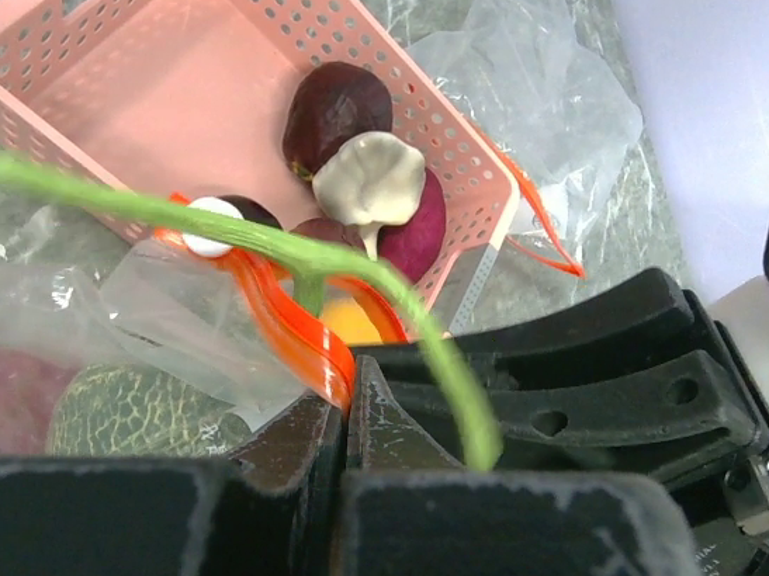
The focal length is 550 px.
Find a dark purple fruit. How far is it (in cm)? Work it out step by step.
Pixel: (340, 103)
Edges: (282, 142), (381, 82)
Apparent span = √((381 - 282)² + (142 - 82)²) = 116 px
Real span ≈ 7.9 cm
Distance = focal length · real span / apparent span = 550 · 7.9 / 116 = 37.5 cm
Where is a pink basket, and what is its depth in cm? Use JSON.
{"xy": [156, 89], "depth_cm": 36.0}
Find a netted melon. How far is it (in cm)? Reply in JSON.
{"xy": [118, 419], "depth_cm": 31.5}
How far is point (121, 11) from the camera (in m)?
0.337
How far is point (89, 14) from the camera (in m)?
0.302
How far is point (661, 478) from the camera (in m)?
0.137
